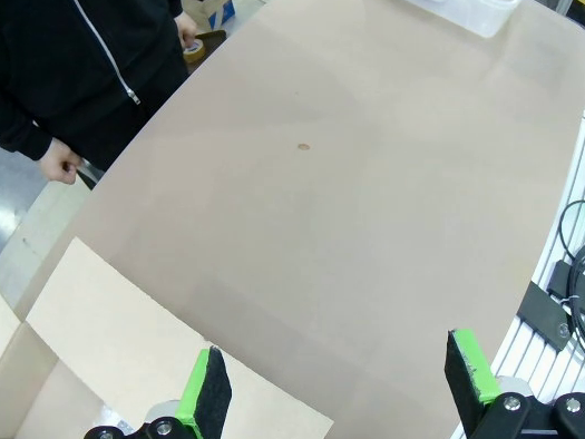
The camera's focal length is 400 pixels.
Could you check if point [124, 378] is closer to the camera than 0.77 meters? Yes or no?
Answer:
yes
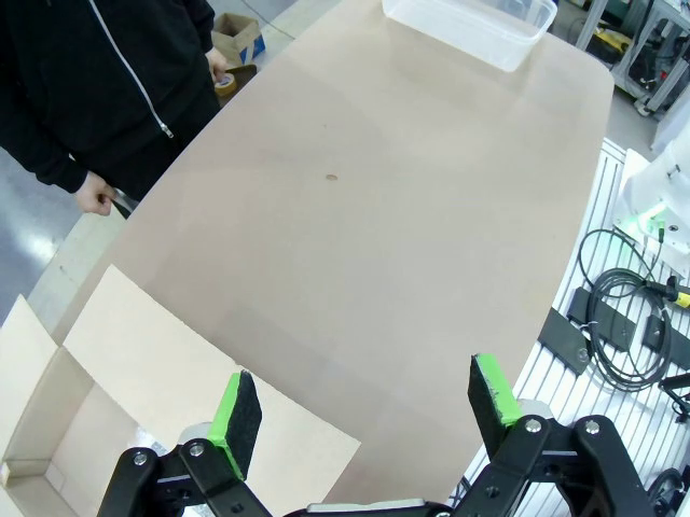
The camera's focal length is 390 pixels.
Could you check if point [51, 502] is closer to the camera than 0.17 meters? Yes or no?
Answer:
no
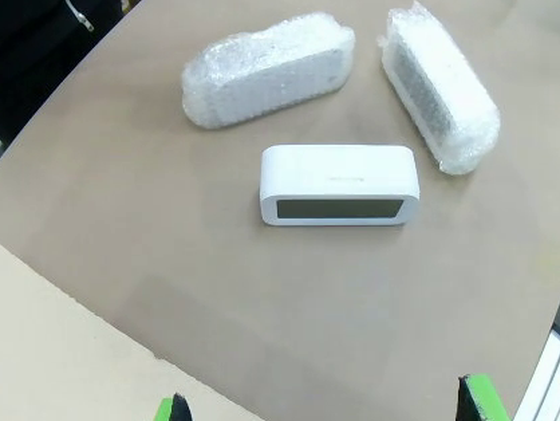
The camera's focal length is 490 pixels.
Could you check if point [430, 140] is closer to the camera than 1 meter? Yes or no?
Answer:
yes
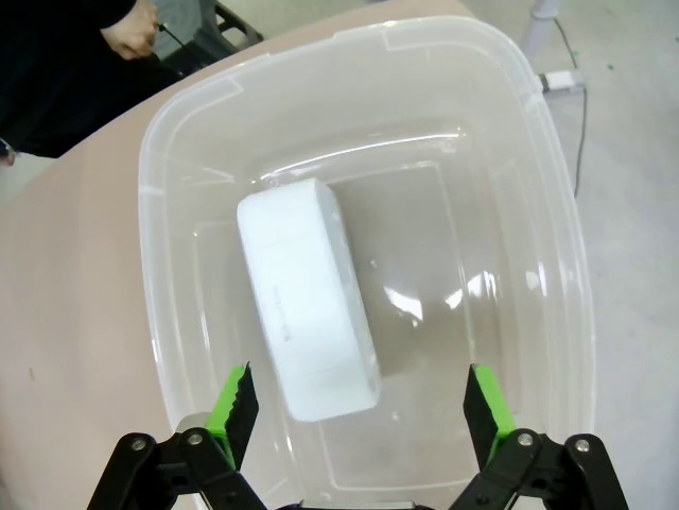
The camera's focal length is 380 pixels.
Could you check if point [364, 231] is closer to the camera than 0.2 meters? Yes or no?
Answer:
no
